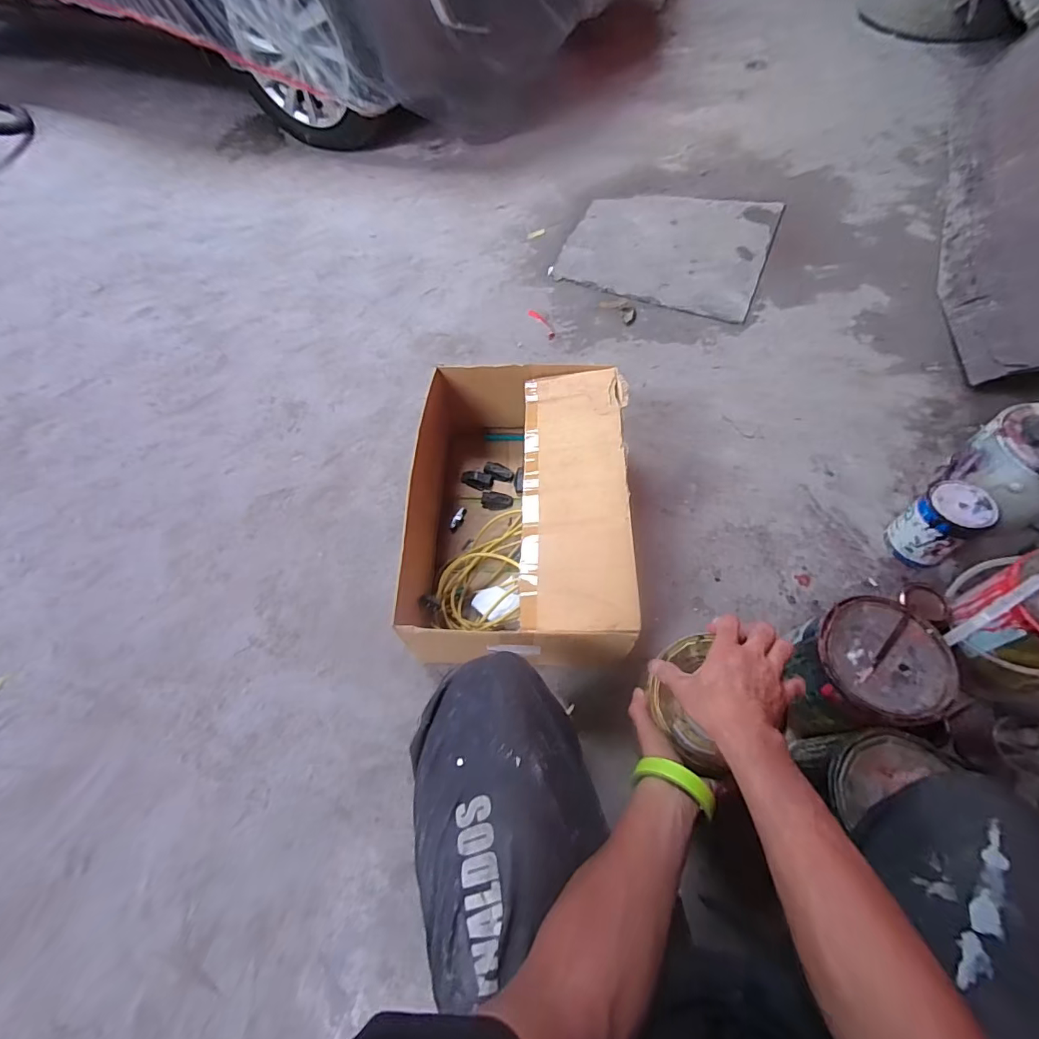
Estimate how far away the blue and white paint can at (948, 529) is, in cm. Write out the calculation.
Opposite edges: (892, 555), (985, 491)
Real size ≈ 19.9 cm
Size in the image = √((985 - 892)² + (555 - 491)²) = 113 px
Focal length ≈ 480 px
Distance = focal length · real size / size in the image = 480 · 19.9 / 113 = 84.5 cm
